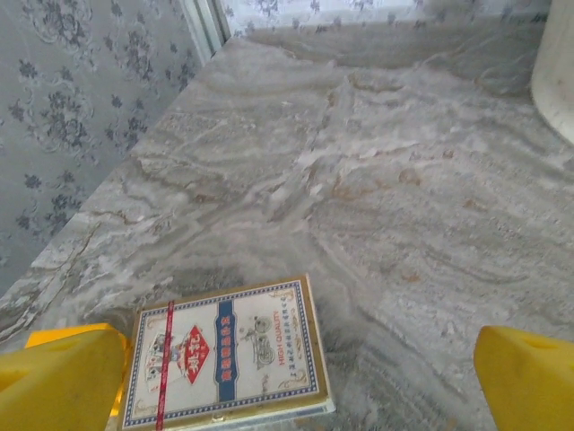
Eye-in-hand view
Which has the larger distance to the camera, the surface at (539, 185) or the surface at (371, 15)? the surface at (371, 15)
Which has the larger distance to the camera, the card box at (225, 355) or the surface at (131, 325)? the surface at (131, 325)
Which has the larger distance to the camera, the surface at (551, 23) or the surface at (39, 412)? the surface at (551, 23)
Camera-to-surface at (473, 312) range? 0.165 meters
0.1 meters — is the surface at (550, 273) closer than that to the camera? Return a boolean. false
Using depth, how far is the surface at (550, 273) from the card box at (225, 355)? 0.159 meters
